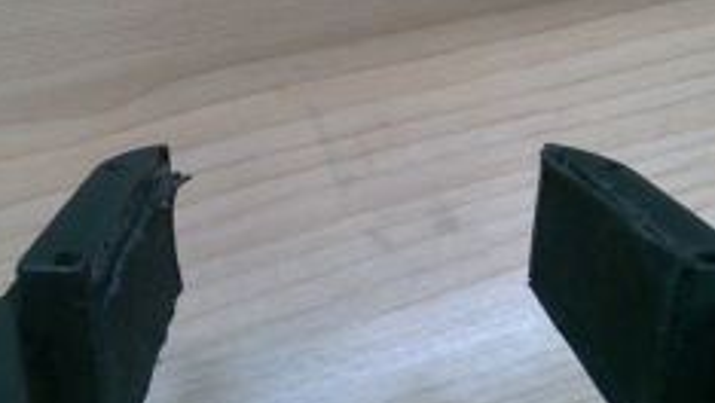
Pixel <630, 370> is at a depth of 83 millimetres.
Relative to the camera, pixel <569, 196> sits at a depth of 94 millimetres.
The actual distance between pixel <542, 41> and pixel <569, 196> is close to 109 millimetres.
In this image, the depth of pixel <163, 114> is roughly 162 millimetres.
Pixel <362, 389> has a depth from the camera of 134 millimetres.
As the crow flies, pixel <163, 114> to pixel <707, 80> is 148 millimetres.
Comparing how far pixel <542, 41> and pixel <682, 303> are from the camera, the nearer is pixel <682, 303>.
